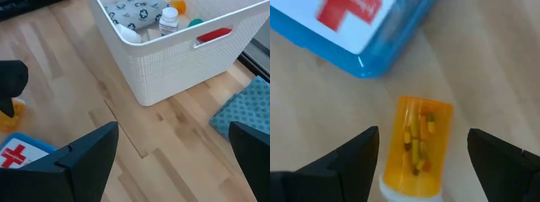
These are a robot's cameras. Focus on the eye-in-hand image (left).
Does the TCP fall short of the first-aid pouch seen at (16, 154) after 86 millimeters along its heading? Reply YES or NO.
YES
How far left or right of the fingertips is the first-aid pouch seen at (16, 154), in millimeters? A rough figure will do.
left: 264
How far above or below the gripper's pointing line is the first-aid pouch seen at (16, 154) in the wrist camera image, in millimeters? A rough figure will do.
down: 144
